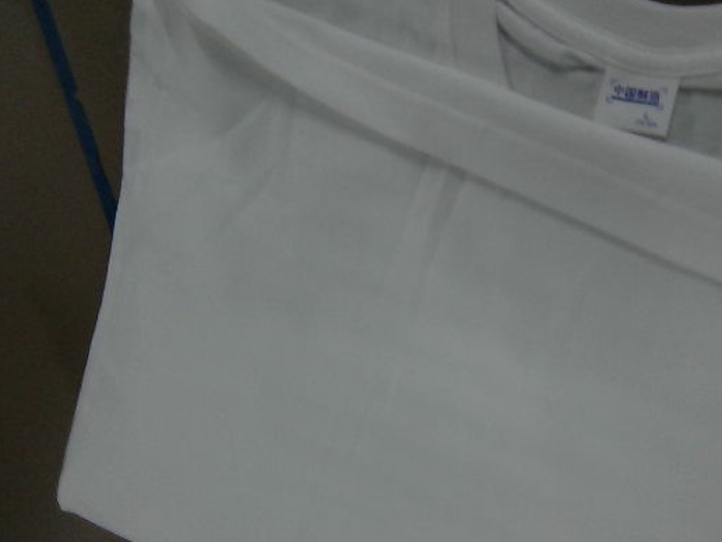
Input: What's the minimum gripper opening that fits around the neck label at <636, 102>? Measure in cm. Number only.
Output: 3.1
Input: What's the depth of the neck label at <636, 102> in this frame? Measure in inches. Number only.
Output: 10.8
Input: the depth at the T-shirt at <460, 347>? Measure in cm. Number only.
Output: 30.9
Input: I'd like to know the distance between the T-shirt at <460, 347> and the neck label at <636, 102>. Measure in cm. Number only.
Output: 13.4
